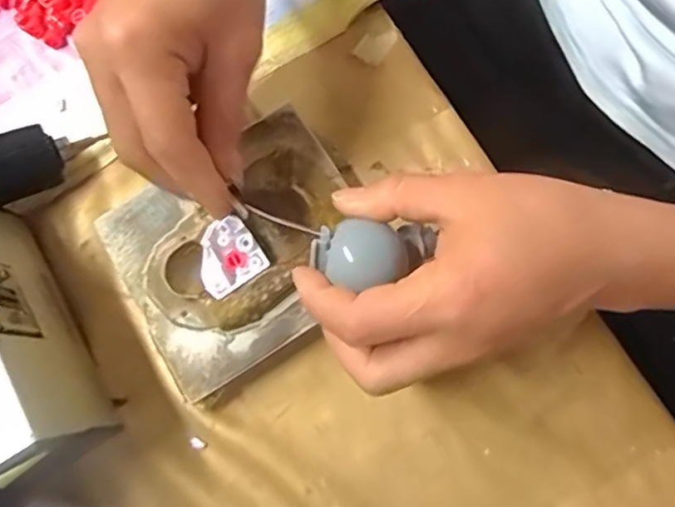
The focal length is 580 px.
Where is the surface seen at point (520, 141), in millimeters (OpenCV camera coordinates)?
(116, -71, 365)

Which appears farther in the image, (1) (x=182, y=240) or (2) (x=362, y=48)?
(2) (x=362, y=48)

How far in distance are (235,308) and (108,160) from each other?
4.88 inches

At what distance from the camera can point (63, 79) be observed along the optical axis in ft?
1.092

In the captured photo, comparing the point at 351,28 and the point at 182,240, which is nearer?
the point at 182,240

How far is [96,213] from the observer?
1.032 feet

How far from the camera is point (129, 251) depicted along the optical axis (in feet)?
0.942

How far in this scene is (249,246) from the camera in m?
0.276

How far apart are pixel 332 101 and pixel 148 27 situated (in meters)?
0.144

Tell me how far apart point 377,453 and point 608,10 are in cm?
27.4

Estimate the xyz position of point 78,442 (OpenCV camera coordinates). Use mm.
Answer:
(-125, 91, 289)

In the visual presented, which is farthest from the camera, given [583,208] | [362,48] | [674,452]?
[362,48]

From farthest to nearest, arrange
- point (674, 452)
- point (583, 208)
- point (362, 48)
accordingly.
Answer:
point (362, 48)
point (674, 452)
point (583, 208)

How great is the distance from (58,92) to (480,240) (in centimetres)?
26.1

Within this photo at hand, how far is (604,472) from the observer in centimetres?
27.3

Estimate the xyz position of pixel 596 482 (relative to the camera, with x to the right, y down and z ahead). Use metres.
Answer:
(0.119, 0.104, 0.272)

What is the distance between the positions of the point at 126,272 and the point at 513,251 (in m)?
0.183

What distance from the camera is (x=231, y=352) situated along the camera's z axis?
0.900 ft

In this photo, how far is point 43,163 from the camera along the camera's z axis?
0.303 meters

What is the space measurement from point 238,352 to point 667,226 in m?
0.186

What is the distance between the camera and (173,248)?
283mm

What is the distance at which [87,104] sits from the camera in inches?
13.10

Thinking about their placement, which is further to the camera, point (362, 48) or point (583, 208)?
point (362, 48)
